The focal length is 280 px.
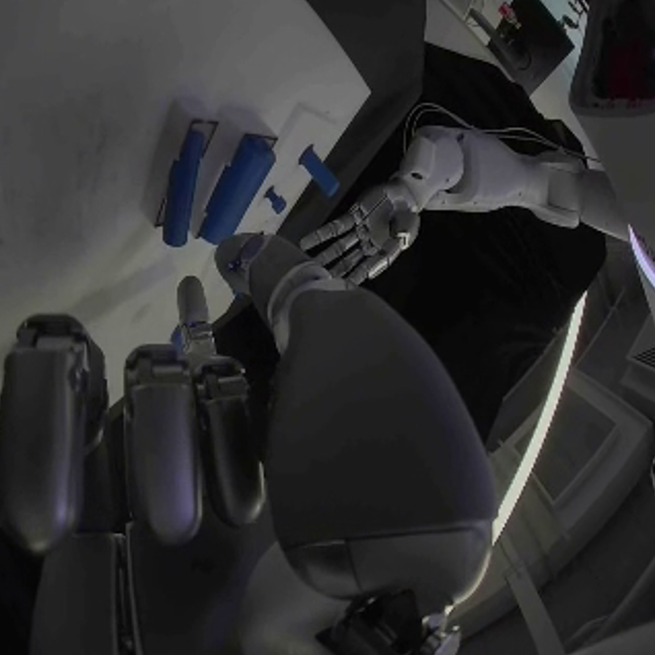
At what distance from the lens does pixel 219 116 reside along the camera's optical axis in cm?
12.3

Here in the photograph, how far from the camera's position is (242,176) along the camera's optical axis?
0.141m

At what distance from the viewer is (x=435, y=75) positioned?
1086mm

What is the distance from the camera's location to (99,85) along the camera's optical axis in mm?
57

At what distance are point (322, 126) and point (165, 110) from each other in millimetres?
196

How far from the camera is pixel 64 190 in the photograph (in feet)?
0.225

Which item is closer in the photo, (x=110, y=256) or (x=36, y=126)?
(x=36, y=126)

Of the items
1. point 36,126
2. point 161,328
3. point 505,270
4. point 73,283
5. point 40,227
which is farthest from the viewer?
point 505,270

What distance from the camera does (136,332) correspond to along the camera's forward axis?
0.673 feet

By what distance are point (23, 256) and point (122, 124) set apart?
60 millimetres

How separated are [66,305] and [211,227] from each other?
3.73 inches

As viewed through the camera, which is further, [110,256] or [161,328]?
[161,328]

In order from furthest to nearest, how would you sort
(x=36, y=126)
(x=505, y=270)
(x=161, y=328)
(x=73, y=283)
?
1. (x=505, y=270)
2. (x=161, y=328)
3. (x=73, y=283)
4. (x=36, y=126)

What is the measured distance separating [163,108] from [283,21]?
0.248 feet

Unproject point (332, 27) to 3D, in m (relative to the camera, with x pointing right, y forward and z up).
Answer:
(0.013, 0.148, 0.162)

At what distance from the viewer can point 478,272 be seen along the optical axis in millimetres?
1068

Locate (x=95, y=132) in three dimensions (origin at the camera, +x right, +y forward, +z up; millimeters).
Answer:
(-81, 67, 59)

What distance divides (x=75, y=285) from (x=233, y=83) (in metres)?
0.121

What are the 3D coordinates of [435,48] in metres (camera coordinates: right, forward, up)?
(0.590, 1.071, 1.068)

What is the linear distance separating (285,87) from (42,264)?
0.165 metres

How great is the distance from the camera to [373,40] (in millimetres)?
206

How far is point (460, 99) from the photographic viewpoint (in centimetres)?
107.7

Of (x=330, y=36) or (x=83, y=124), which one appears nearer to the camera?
(x=83, y=124)
